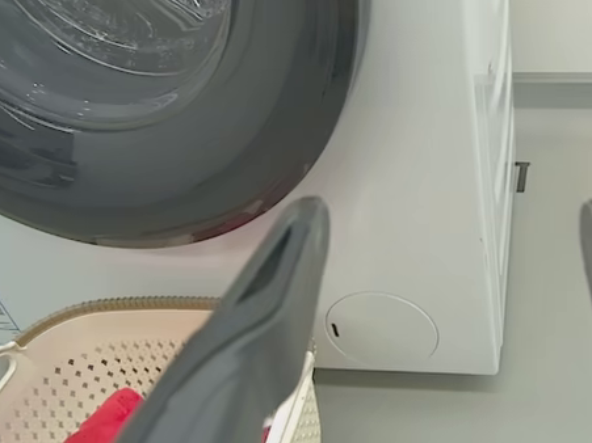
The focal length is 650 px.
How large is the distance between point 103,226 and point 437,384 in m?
0.35

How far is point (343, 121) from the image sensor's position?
0.47 m

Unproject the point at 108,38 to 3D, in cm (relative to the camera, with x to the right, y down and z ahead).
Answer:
(-14.8, -14.7, 54.5)

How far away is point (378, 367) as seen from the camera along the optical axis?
0.64 metres

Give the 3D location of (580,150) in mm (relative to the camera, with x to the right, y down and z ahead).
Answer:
(436, -107, 935)

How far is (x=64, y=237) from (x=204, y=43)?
247mm

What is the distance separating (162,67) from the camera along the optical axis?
53.0 centimetres

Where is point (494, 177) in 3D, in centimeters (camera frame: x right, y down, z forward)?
(17.9, -3.8, 56.7)

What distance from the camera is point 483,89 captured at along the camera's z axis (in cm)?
46.7

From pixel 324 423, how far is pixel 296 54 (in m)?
0.39

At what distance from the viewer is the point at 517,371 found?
640mm

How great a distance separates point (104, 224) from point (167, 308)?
0.388 feet

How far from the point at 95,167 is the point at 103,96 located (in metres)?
0.07

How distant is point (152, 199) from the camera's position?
0.52 m

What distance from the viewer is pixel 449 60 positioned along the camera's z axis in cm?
41.9

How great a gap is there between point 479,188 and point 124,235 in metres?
0.28

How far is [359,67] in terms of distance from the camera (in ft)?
1.41

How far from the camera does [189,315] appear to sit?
0.61m
